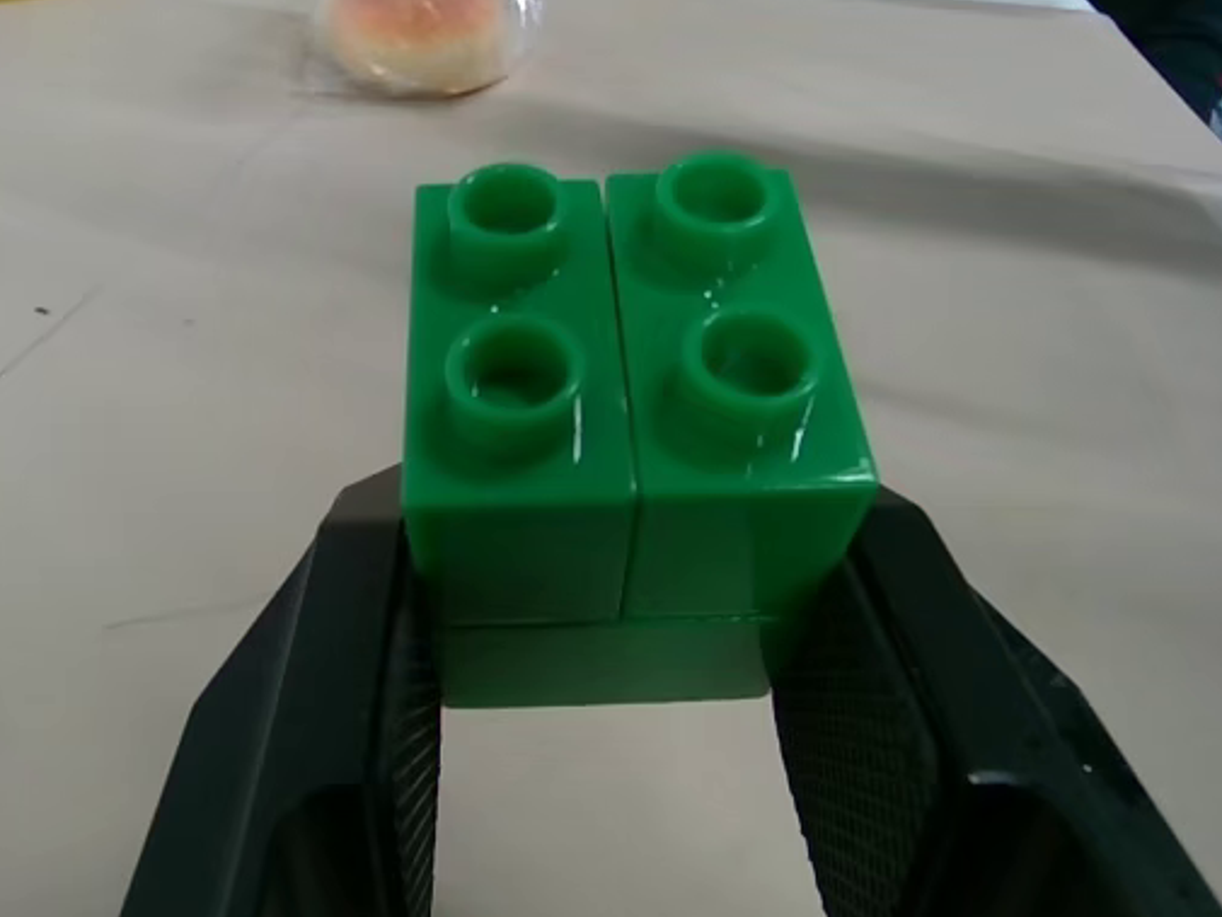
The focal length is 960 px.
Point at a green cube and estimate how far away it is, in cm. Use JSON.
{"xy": [516, 470], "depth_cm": 7.0}
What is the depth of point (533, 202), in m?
0.083
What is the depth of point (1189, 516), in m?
0.223
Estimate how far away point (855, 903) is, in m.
0.071
